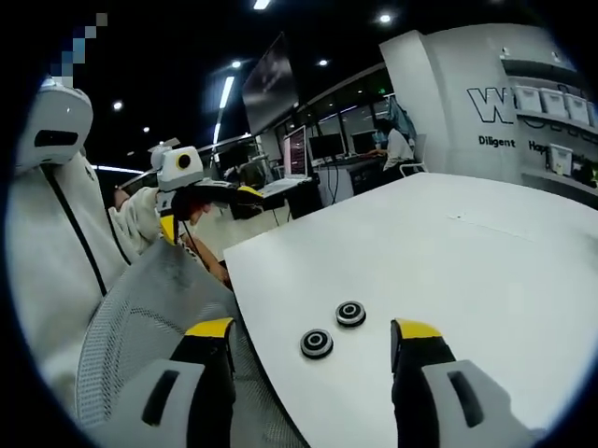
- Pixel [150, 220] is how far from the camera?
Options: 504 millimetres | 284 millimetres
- 284 millimetres
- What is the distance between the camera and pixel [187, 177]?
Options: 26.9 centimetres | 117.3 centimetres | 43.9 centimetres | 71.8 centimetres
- 26.9 centimetres
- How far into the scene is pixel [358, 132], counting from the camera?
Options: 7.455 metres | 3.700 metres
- 3.700 metres
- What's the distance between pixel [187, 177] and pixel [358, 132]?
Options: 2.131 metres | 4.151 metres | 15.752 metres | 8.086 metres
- 4.151 metres
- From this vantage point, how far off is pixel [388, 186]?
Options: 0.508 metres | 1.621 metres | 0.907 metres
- 0.907 metres
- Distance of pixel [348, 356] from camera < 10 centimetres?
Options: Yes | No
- No
